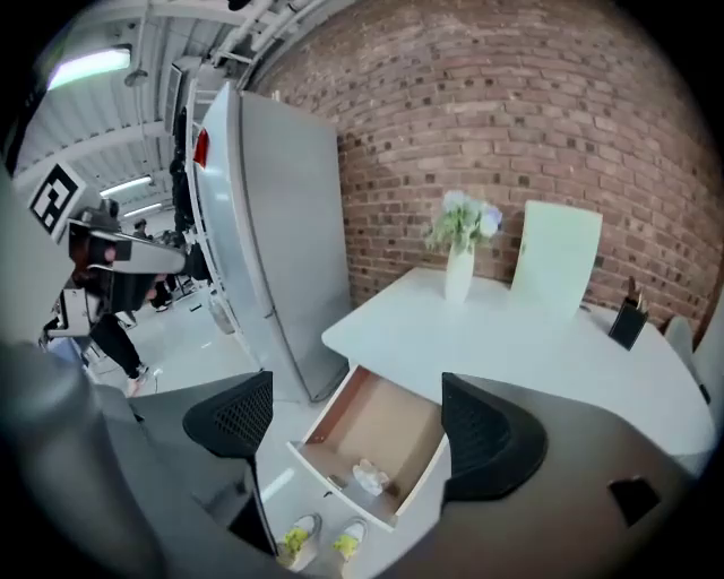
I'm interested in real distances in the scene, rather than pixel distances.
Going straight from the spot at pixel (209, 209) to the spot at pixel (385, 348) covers 0.870 m.
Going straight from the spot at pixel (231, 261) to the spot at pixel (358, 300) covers 0.755 m.
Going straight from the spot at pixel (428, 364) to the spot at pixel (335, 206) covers 0.779 m.
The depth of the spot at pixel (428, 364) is 0.295 m.
